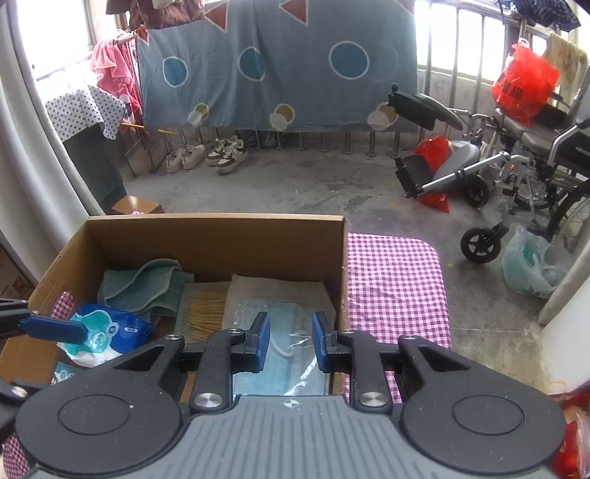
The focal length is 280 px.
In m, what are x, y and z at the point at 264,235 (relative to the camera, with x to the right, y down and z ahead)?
(-0.031, -0.005, 0.288)

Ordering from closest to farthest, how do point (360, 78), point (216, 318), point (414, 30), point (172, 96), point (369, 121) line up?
point (216, 318)
point (414, 30)
point (360, 78)
point (369, 121)
point (172, 96)

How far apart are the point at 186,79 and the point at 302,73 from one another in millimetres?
707

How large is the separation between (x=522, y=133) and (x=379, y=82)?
77.5 cm

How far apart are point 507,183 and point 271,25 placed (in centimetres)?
126.6

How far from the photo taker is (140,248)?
1.083 feet

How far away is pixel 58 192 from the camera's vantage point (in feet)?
2.72

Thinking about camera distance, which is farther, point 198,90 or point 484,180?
point 198,90

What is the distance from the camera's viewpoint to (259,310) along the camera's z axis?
28.8 centimetres

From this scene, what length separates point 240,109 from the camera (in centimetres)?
149.8

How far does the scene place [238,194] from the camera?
1.35m

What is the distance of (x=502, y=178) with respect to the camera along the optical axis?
0.68 m

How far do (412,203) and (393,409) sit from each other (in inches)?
48.97

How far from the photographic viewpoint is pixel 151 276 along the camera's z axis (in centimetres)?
32.2

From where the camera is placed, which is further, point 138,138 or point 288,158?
point 138,138

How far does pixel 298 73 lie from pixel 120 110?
38.27 inches

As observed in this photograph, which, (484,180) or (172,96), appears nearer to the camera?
(484,180)

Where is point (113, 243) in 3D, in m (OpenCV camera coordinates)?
(-0.250, 0.002, 0.333)

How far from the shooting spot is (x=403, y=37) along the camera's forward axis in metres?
1.01

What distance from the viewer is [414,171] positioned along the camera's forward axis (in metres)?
0.83

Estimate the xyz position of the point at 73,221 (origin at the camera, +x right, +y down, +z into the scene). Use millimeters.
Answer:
(-914, -87, 904)

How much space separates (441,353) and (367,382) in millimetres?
31

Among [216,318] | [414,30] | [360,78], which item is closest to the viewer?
[216,318]
